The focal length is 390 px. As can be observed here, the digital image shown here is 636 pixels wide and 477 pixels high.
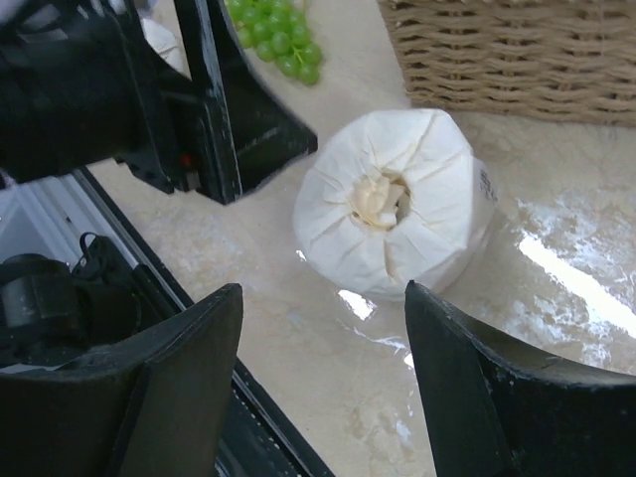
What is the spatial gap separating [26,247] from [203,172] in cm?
48.3

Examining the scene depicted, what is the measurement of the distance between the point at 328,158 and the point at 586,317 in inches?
8.35

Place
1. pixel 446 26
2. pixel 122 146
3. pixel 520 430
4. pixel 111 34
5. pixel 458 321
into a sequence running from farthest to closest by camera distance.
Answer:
pixel 446 26 → pixel 122 146 → pixel 111 34 → pixel 458 321 → pixel 520 430

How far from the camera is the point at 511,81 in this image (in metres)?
0.26

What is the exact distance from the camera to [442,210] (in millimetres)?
213

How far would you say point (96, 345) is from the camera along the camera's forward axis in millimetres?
368

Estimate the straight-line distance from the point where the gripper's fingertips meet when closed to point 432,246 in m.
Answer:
0.09

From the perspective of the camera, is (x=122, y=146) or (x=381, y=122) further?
(x=381, y=122)

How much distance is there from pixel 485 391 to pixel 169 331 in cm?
7.3

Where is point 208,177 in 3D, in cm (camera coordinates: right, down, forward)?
(-5.8, -3.3, 19.3)

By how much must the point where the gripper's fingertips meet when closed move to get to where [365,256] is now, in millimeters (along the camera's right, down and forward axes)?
(24, -11, 74)

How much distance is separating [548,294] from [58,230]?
560mm

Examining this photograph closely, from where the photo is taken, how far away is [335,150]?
0.781 feet

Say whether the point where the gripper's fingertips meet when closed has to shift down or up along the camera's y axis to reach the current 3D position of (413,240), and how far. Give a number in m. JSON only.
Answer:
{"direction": "up", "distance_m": 0.020}

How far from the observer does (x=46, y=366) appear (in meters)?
0.32

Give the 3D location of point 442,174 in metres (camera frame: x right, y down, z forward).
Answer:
(0.064, -0.038, 0.213)

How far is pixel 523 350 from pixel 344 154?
0.17m

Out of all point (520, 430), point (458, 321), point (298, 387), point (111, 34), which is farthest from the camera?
point (298, 387)

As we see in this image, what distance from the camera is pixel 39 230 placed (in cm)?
51.9

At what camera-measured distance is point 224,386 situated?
0.12 m

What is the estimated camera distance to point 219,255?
0.40 m

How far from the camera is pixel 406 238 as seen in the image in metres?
0.22

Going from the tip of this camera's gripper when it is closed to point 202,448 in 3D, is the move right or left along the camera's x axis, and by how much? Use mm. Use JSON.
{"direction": "left", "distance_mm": 31}

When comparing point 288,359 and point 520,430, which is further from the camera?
point 288,359

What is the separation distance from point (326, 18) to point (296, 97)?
8.2cm

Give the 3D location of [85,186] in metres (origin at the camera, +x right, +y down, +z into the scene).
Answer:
(-0.305, -0.074, 0.492)

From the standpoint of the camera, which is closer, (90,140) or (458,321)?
(458,321)
